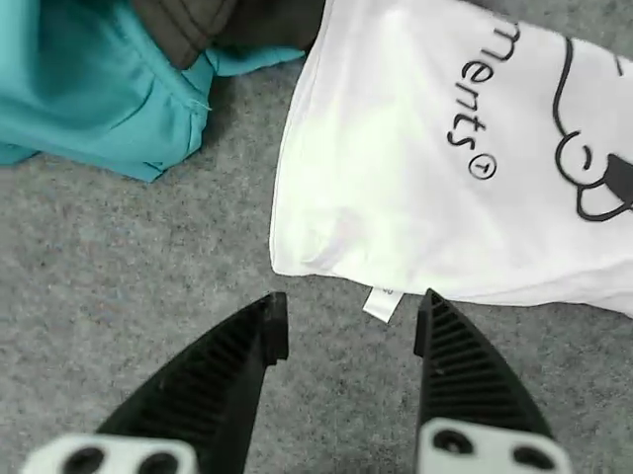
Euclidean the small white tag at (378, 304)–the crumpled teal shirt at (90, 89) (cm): 16
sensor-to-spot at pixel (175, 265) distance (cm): 23
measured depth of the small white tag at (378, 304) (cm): 23
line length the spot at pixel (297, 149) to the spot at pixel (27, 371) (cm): 19
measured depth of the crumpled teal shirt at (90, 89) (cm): 17
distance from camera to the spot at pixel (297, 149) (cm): 21
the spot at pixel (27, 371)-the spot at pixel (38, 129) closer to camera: spot at pixel (38, 129)
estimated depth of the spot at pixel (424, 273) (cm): 22
